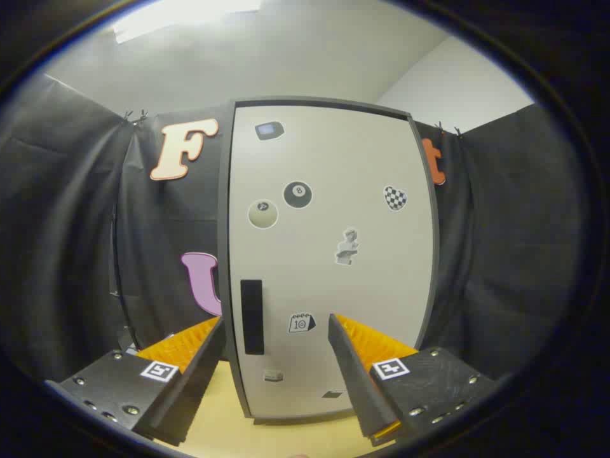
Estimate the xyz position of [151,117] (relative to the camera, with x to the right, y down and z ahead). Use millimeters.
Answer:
(-718, -649, 661)

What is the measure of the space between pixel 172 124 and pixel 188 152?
23.2 cm

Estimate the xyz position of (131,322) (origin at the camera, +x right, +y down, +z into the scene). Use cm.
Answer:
(-73.9, 46.2, 57.3)

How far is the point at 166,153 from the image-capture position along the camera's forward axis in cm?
66.8

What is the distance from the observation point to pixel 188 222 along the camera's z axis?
2.198 ft

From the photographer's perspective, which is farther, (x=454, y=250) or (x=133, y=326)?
(x=454, y=250)

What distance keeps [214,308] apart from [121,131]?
100.3 cm

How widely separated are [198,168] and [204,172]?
31 millimetres

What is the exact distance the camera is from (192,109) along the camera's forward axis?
0.702 meters

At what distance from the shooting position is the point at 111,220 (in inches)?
22.64

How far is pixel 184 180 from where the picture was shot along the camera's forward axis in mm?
677

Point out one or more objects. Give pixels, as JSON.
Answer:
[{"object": "cabinet", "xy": [330, 255]}]

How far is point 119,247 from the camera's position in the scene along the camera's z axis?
0.591m

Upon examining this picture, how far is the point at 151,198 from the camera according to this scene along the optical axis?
0.648 metres

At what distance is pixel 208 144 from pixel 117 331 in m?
1.055

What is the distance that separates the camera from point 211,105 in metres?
0.720
